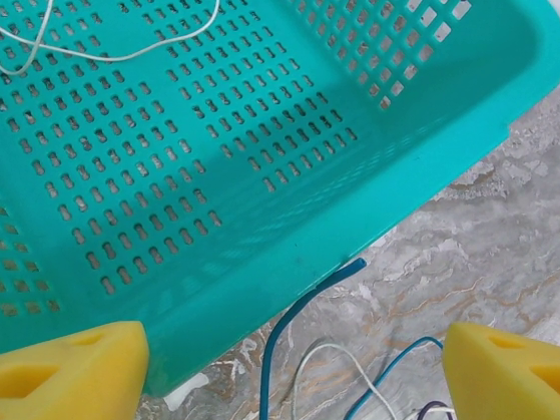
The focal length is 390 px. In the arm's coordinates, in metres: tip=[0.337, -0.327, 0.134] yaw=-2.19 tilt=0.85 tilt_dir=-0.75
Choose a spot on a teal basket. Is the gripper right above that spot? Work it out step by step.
Teal basket: at (178, 188)
Where the gripper would land: (261, 352)
Gap right in the picture ≈ -0.048 m
Gap up in the picture ≈ 0.083 m
Picture right, in the arm's axes = (cos(yaw), sin(yaw)) = (cos(-2.19), sin(-2.19)) = (-0.580, -0.814)
Picture up, in the arm's axes = (-sin(yaw), cos(yaw)) = (0.814, -0.580)
Move = gap right * picture right + gap up * picture up = -0.048 * (-0.580, -0.814) + 0.083 * (0.814, -0.580) = (0.095, -0.009) m
Target = tip + move = (0.337, -0.327) + (0.095, -0.009) = (0.432, -0.336) m
Distance to move = sqrt(0.095^2 + (-0.009)^2) = 0.095 m
Lined up (within 0.02 m)? 0.095 >= 0.02, so no
